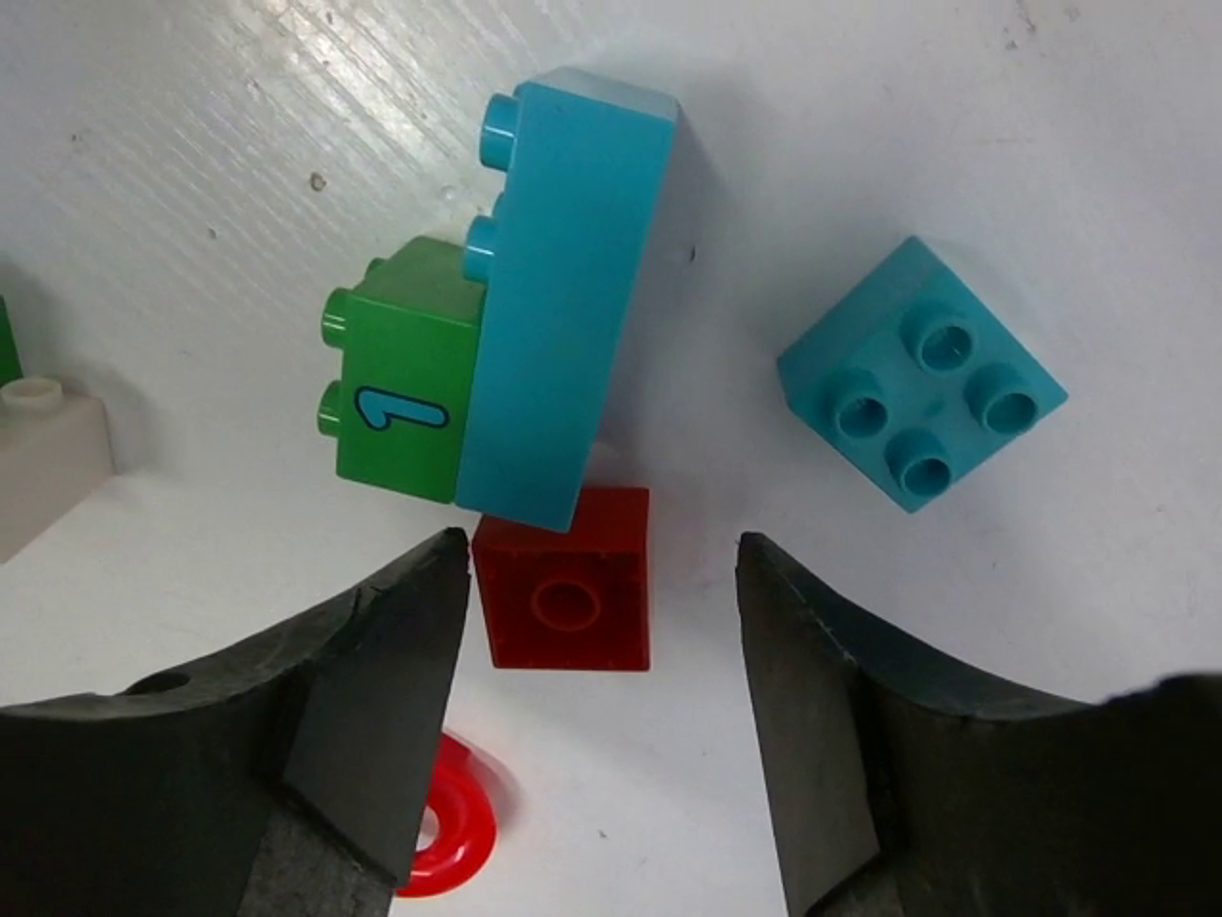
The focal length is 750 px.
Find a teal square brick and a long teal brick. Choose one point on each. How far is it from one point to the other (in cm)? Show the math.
Teal square brick: at (919, 398), depth ≈ 11.8 cm
Long teal brick: at (568, 287), depth ≈ 10.0 cm
Offset across the image ≈ 5.6 cm
Depth offset = 11.8 − 10.0 = 1.8 cm
Distance = √(offset across the image² + depth offset²) = √(5.6² + 1.8²) = 5.9 cm
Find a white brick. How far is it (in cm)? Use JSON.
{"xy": [41, 449], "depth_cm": 13.7}
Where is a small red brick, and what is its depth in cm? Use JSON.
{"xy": [564, 606], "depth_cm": 14.3}
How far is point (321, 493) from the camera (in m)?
0.158
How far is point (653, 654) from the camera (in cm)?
17.5
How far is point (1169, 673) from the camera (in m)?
0.168
